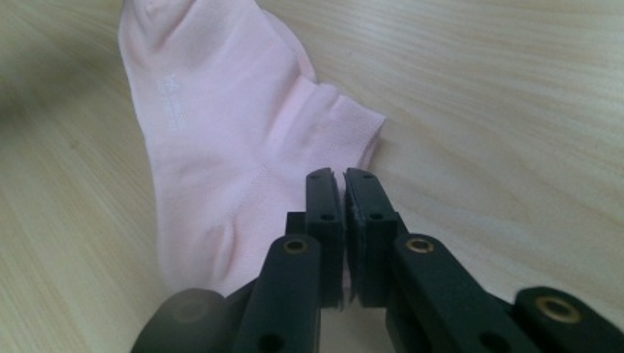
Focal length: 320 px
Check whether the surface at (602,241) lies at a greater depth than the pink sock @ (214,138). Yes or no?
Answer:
no
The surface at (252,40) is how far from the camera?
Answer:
approx. 0.173 m
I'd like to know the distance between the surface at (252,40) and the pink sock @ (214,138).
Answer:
approx. 0.062 m
